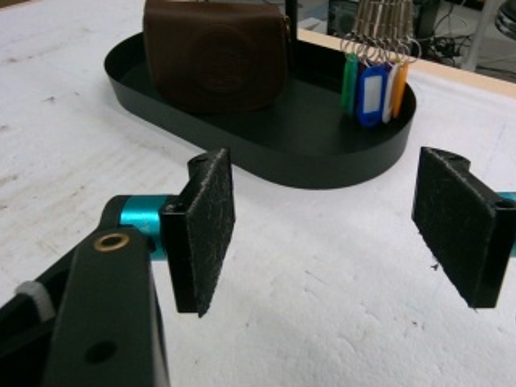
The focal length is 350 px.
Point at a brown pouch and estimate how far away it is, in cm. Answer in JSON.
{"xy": [215, 42], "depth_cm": 26.2}
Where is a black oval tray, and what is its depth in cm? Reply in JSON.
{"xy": [302, 145], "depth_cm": 27.5}
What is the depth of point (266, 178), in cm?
24.7
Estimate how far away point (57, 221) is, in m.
0.222
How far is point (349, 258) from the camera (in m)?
0.202
